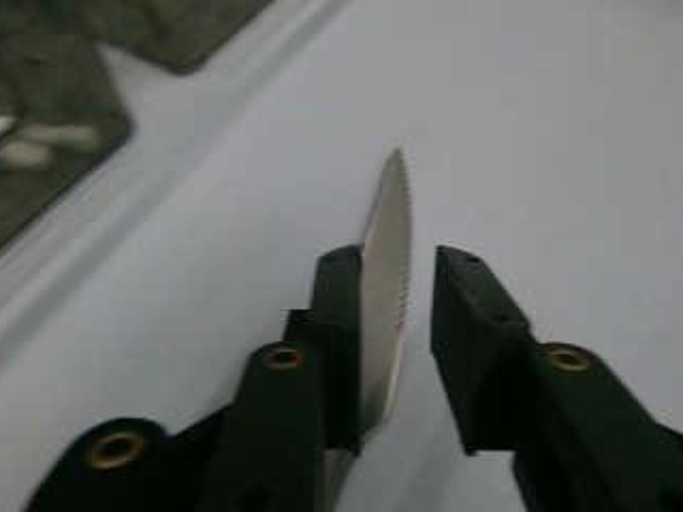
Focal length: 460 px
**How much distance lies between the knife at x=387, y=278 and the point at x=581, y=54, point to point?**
Around 15.1 centimetres

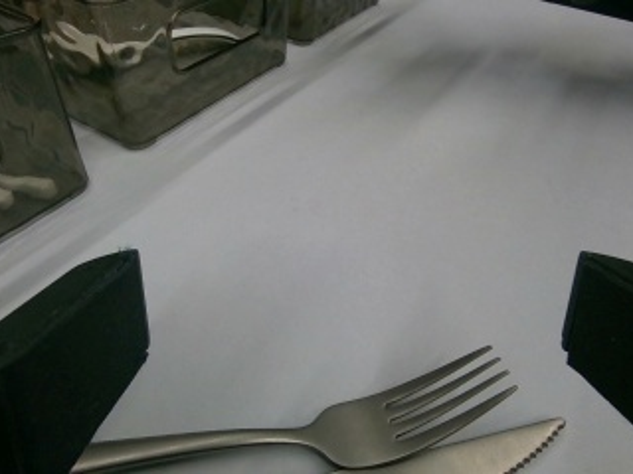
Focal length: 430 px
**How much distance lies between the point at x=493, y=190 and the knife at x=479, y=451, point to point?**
Around 14.7 centimetres

